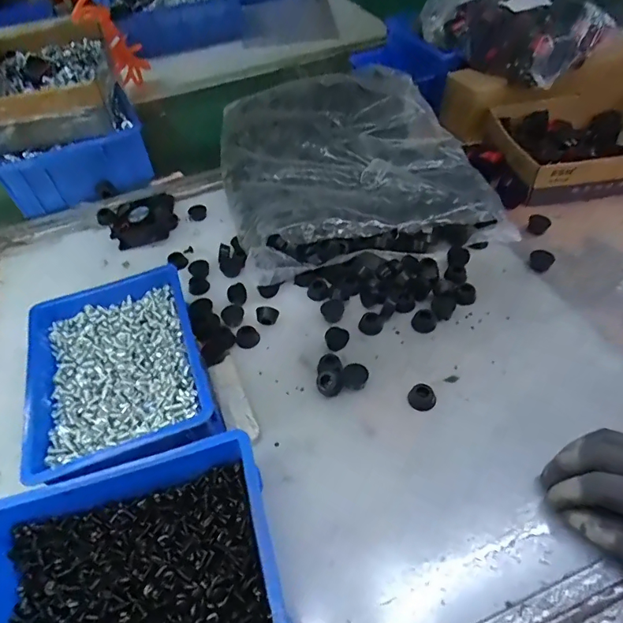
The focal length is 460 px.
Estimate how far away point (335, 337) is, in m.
0.462
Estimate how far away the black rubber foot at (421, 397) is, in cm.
41.8
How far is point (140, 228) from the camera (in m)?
0.589
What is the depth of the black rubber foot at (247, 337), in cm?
47.9
